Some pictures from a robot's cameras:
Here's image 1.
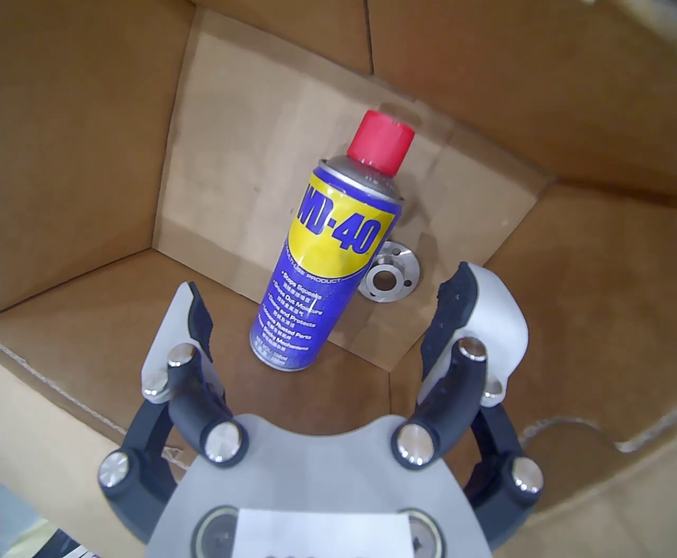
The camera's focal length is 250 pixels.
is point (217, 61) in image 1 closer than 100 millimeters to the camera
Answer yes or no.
no
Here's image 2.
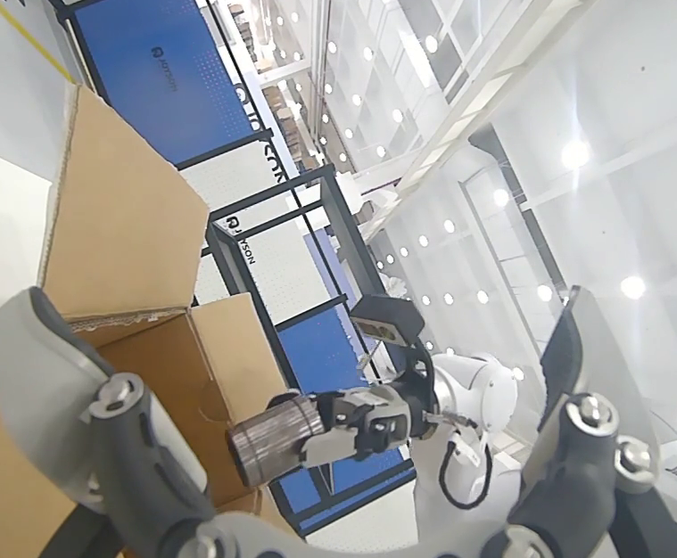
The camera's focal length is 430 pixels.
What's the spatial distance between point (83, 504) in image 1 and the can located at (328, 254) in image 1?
The distance is about 225 millimeters.
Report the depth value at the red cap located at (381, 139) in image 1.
About 143 millimeters.
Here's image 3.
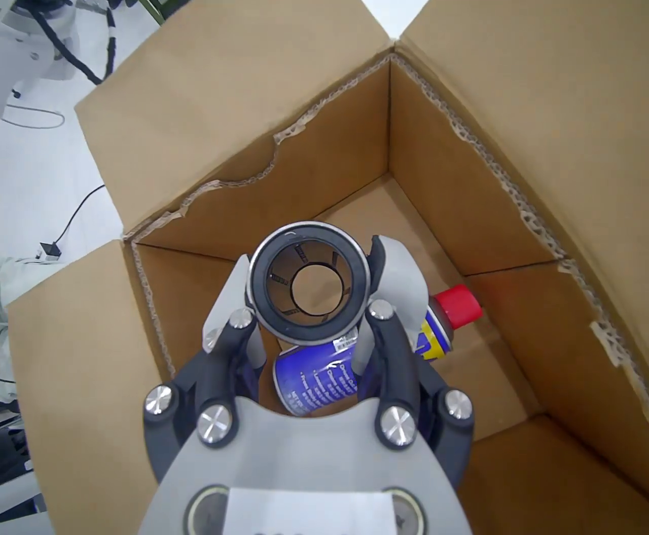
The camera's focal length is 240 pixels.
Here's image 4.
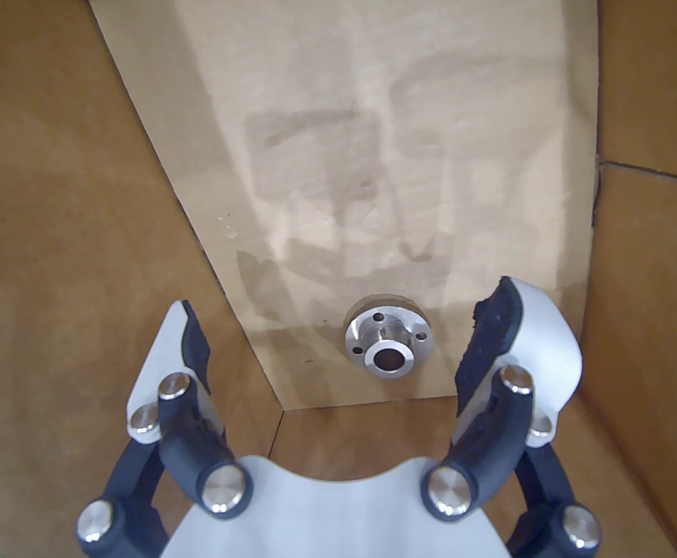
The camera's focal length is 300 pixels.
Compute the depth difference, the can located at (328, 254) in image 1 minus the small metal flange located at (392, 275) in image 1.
Roughly -48 millimeters.
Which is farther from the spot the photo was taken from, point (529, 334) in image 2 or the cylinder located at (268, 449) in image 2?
Point (529, 334) in image 2 lies farther out.
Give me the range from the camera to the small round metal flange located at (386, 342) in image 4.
It's 170 millimeters away.
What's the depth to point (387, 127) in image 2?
That's 6479 millimeters.
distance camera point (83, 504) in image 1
I'd say 140 millimeters.
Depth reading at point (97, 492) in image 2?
Approximately 83 millimeters.
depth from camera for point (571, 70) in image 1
Estimated at 62 millimeters.
